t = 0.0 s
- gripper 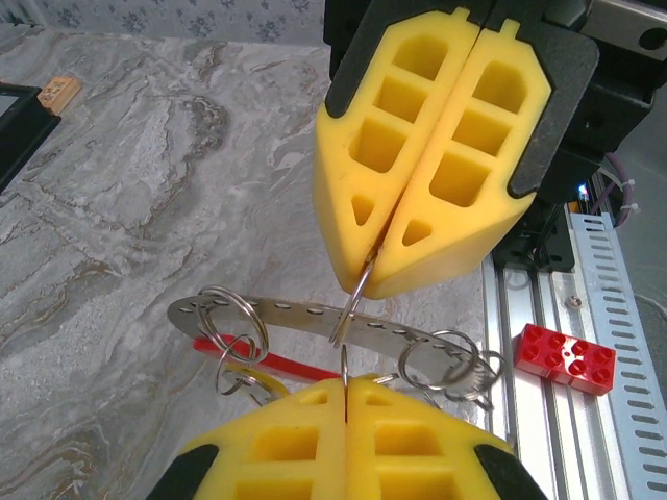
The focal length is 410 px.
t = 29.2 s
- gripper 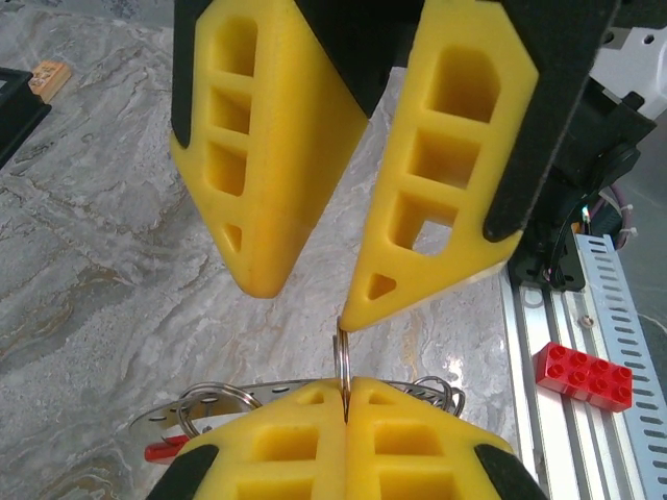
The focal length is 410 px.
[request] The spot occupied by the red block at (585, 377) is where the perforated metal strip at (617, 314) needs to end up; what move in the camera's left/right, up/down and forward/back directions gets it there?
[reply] left: 6.6 centimetres; down: 3.9 centimetres; back: 5.9 centimetres
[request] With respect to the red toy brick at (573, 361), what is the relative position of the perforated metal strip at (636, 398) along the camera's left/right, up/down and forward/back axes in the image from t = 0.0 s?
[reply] right: 5.2 centimetres; down: 3.0 centimetres; forward: 0.7 centimetres
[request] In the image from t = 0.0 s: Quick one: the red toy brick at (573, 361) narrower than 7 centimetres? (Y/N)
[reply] Y
